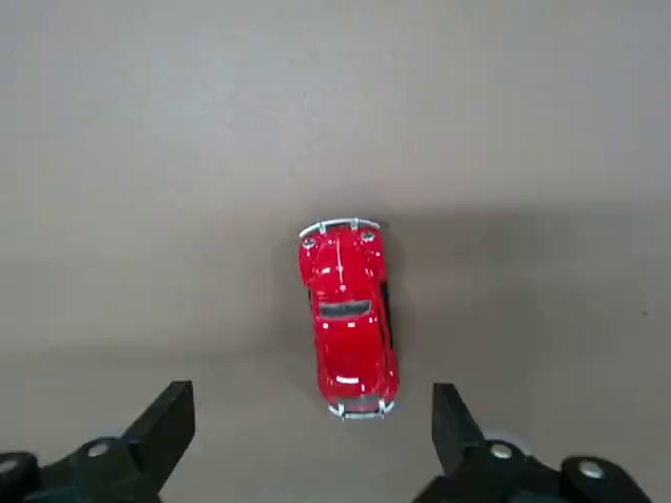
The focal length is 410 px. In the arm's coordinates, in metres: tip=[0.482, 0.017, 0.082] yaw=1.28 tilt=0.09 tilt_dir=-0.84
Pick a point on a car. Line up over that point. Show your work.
Car: at (347, 316)
Going straight down, the gripper lands at: (327, 338)
Error right in the image ≈ 0.010 m
Error up in the image ≈ 0.011 m
Image right, in the arm's axes = (cos(yaw), sin(yaw)) = (cos(1.28), sin(1.28)) = (0.287, 0.958)
Image up, in the arm's axes = (-sin(yaw), cos(yaw)) = (-0.958, 0.287)
Move = error right · image right + error up · image up = 0.010 · (0.287, 0.958) + 0.011 · (-0.958, 0.287) = (-0.008, 0.013) m
Target = tip + move = (0.482, 0.017) + (-0.008, 0.013) = (0.474, 0.030) m
Length of the move = √((-0.008)² + 0.013²) = 0.015 m
Already lined up (within 0.02 m)? 0.015 < 0.02, so yes
